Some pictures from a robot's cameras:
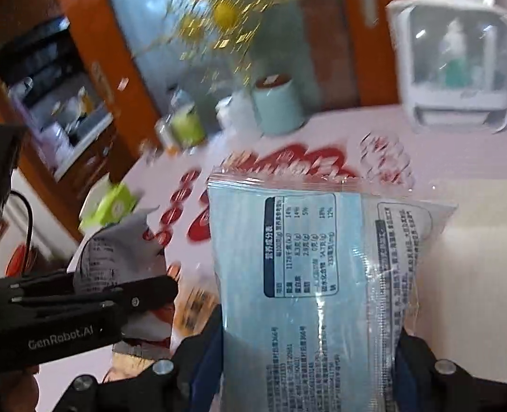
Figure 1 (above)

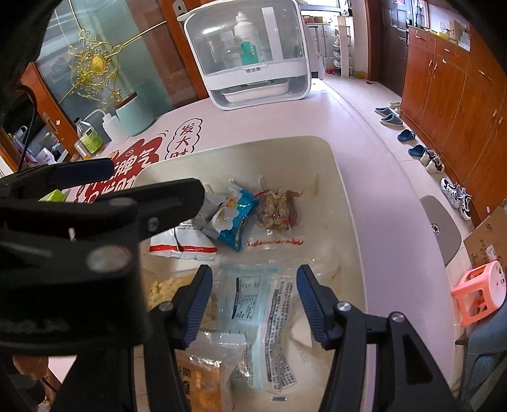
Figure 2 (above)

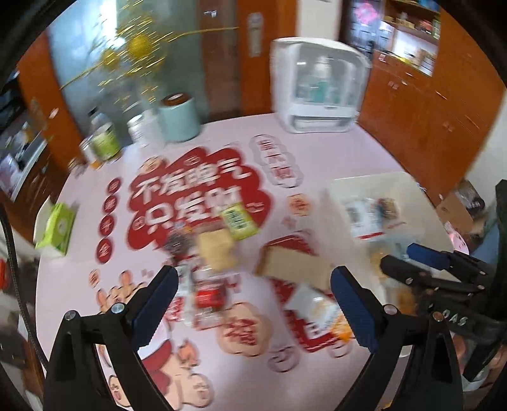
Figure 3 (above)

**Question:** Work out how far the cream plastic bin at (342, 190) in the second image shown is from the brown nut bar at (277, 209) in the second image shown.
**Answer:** 8.4cm

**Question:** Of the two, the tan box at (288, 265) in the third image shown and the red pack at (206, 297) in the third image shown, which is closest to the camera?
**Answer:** the red pack

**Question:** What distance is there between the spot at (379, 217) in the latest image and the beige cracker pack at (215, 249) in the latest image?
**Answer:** 32.7cm

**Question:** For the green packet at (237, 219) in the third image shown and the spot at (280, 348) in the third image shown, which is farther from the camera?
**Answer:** the green packet at (237, 219) in the third image shown

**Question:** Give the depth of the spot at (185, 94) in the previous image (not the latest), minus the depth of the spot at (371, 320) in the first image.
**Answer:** 46.2cm

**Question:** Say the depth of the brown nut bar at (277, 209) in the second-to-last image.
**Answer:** 21.4cm

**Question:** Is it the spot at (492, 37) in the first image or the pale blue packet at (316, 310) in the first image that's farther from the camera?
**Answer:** the spot at (492, 37) in the first image

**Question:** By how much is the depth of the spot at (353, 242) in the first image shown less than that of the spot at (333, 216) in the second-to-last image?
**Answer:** 8.0cm

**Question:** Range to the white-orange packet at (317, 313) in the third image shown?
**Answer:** 25.5cm

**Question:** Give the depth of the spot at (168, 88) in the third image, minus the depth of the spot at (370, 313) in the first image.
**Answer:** 39.4cm

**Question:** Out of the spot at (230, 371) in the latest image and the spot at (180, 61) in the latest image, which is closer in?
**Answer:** the spot at (230, 371) in the latest image

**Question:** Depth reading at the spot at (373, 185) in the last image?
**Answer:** 34.9cm

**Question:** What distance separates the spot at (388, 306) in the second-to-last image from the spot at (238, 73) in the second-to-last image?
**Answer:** 47.5cm

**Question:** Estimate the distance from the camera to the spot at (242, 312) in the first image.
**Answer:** 10.1cm

